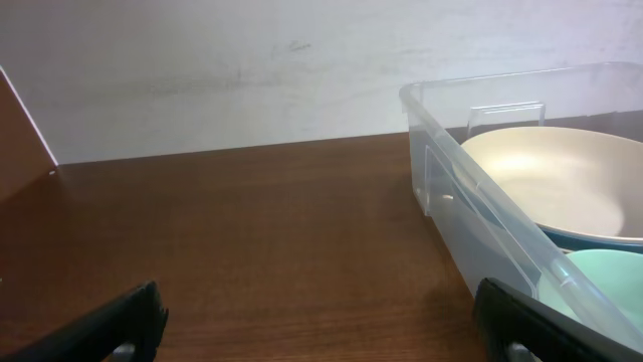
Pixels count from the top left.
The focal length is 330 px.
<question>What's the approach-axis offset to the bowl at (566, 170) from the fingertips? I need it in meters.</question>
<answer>about 0.269 meters</answer>
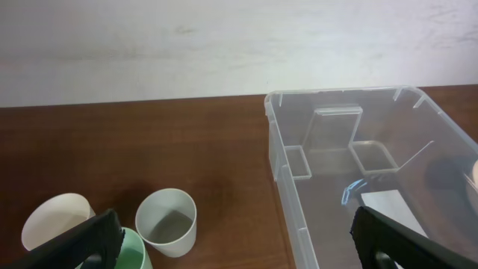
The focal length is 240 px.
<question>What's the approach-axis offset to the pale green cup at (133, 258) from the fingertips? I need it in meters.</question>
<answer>about 0.157 meters</answer>
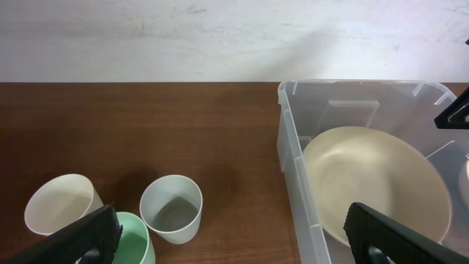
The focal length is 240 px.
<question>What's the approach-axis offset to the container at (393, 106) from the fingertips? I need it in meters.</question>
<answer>about 0.326 meters</answer>
